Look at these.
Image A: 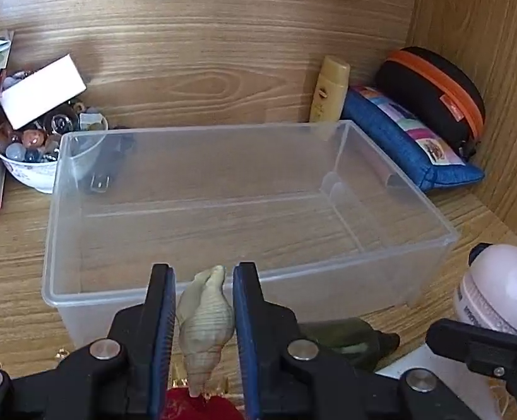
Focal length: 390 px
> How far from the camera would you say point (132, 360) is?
roughly 7.4 centimetres
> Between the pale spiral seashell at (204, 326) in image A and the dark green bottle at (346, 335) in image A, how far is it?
roughly 12.3 centimetres
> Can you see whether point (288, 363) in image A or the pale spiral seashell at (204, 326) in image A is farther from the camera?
the pale spiral seashell at (204, 326) in image A
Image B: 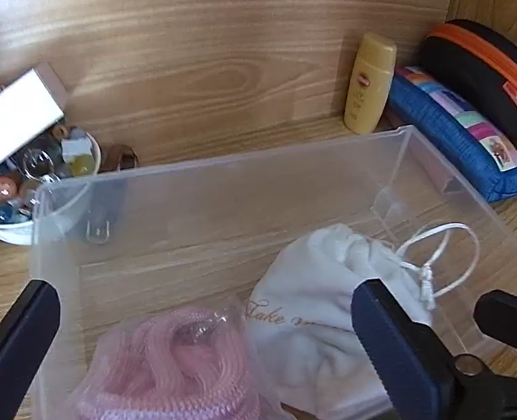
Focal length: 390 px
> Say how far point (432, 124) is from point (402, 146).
roughly 8.4 centimetres
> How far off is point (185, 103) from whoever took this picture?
roughly 32.3 centimetres
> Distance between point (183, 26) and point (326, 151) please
roughly 15.0 centimetres
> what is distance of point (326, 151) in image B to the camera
roughly 24.9 centimetres
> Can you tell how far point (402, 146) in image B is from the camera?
roughly 27.5 centimetres
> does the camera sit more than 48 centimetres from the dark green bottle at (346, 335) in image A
no
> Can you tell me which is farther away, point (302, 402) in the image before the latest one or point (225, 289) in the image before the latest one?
point (225, 289) in the image before the latest one
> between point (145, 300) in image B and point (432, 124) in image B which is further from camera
point (432, 124) in image B
